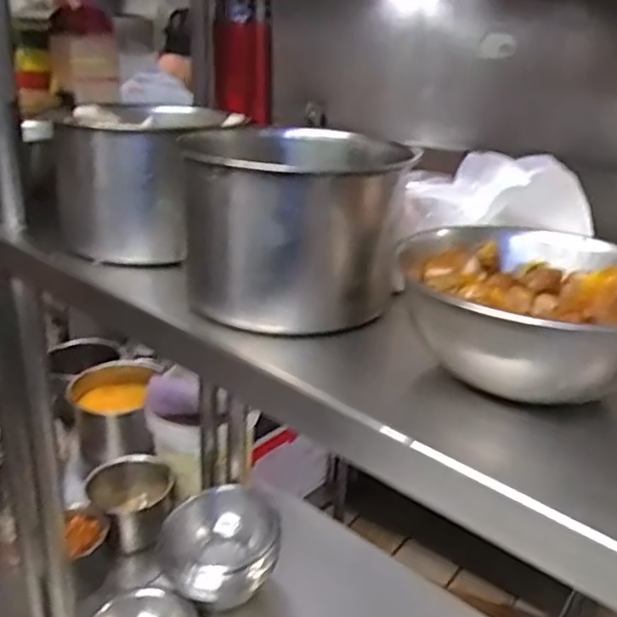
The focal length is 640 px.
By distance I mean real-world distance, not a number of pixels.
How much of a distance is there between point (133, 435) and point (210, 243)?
87.5 centimetres

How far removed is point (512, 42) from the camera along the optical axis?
2344mm

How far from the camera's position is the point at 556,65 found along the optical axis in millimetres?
2234

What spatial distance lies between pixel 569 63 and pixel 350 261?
2129 millimetres

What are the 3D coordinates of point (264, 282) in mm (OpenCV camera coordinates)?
(-30, -18, 436)

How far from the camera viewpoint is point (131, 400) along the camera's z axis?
1.344 m

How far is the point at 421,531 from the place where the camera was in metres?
2.144

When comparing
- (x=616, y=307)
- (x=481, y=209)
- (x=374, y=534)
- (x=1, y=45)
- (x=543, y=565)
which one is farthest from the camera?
(x=374, y=534)

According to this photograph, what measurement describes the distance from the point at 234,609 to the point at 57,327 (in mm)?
1726

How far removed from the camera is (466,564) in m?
2.138

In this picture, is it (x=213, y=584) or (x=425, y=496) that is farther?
(x=213, y=584)

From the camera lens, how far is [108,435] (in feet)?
4.139

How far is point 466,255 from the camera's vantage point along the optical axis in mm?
435

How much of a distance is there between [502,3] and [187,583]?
222.4 cm

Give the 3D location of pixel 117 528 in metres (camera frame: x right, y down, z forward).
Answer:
(-0.296, 0.341, 0.998)

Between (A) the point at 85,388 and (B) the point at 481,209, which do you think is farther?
(A) the point at 85,388

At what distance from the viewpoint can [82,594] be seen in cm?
96.6

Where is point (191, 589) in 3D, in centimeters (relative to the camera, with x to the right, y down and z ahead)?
(-15.8, 38.1, 87.2)

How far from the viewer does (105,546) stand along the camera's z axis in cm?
97.9

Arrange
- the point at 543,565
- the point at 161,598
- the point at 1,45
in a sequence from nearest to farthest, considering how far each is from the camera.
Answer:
the point at 543,565 → the point at 1,45 → the point at 161,598

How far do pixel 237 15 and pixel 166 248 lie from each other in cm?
26.3

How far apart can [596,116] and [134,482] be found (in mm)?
2030
